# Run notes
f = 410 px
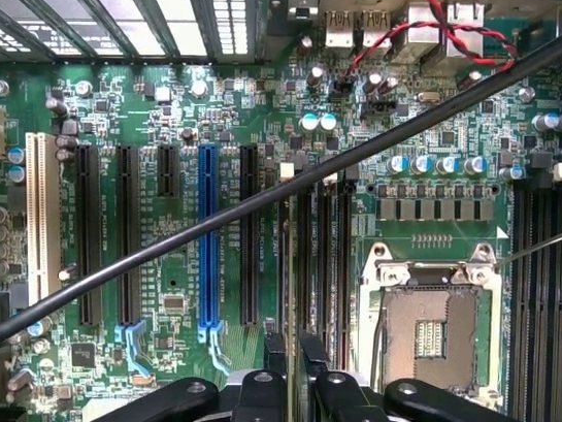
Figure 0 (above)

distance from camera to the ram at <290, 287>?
0.207 metres
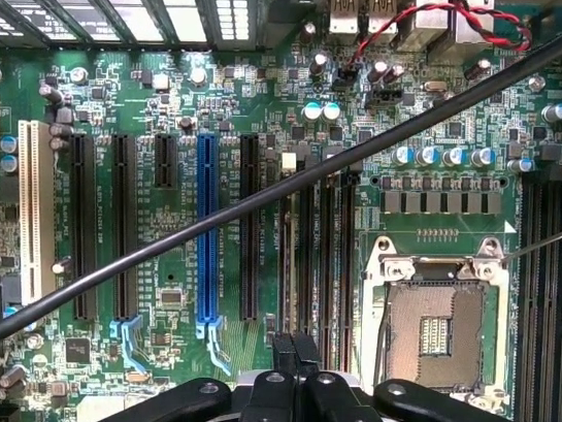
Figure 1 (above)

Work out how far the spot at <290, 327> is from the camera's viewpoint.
0.205 metres
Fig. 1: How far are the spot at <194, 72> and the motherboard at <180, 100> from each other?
0.015 metres
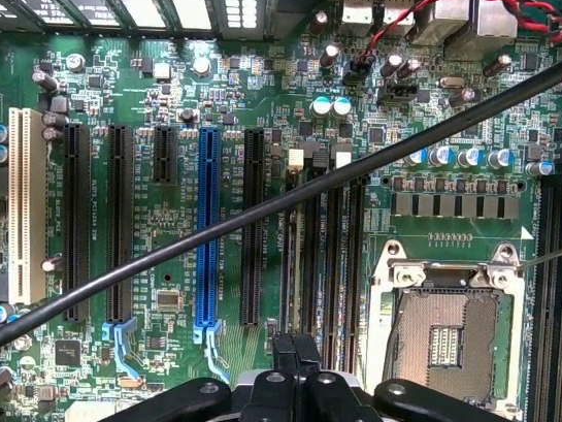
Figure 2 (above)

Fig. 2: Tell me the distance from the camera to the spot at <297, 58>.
0.195 metres
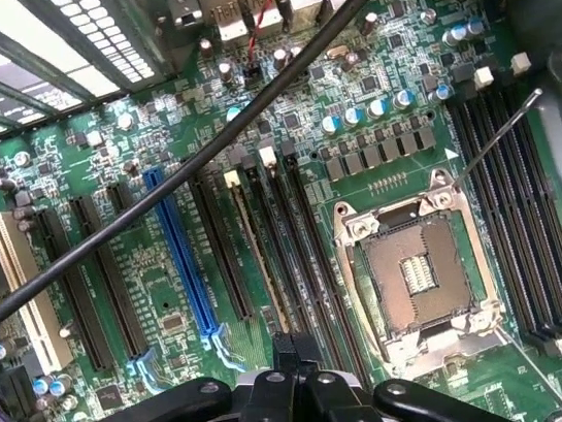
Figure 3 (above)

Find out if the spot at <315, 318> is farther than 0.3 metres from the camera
no
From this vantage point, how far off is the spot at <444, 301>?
0.224 metres
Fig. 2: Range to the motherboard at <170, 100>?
0.190 metres
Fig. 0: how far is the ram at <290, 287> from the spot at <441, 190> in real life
0.094 metres
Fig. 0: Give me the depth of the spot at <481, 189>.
0.219 metres
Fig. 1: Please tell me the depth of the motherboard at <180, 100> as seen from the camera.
0.202 metres
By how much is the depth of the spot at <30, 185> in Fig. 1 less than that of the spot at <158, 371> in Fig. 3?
0.033 metres
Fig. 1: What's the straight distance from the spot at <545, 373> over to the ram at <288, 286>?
0.143 metres
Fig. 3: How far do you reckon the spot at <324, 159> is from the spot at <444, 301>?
0.102 metres
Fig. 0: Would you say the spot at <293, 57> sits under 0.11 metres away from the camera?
no
